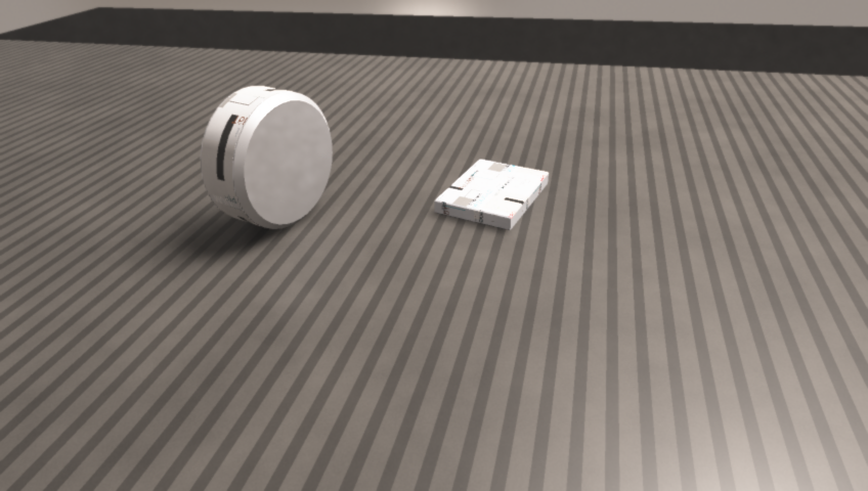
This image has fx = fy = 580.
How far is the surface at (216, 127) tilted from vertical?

45 deg.

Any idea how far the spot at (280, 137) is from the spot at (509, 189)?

151 mm.

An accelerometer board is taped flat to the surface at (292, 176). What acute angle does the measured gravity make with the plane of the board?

0 deg.

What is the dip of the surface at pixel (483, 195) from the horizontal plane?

0 deg.

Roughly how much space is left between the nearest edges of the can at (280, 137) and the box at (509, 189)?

74 mm.

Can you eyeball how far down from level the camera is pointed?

33 deg.

